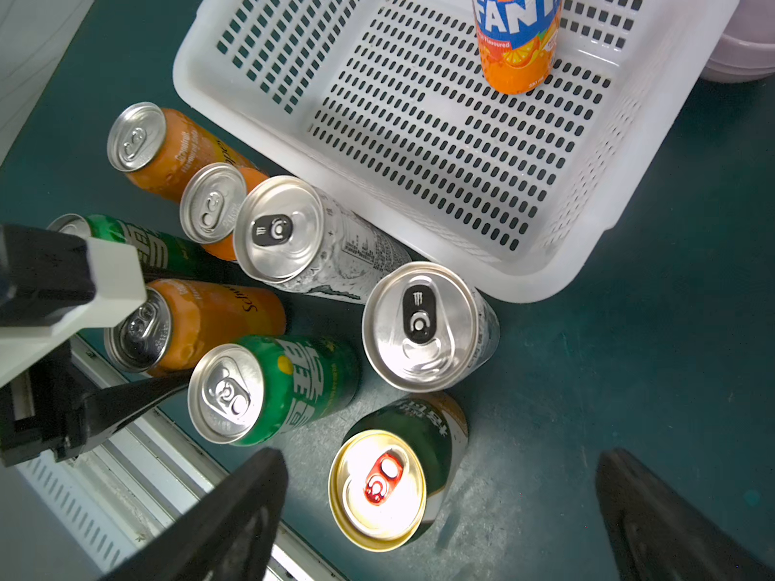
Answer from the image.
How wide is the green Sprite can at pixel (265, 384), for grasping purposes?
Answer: Maybe 6.1 cm.
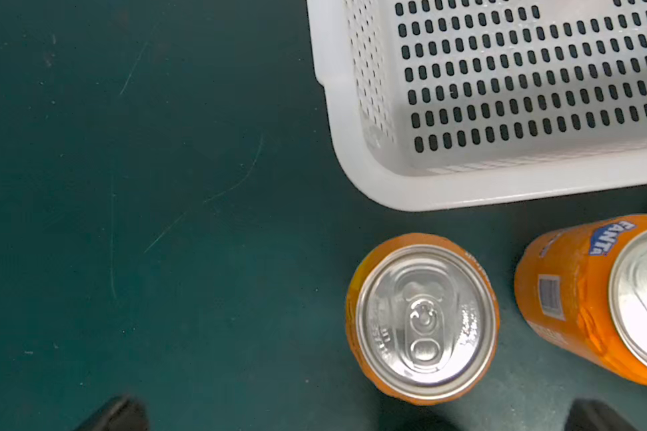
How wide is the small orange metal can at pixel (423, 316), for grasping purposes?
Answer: Maybe 5.9 cm.
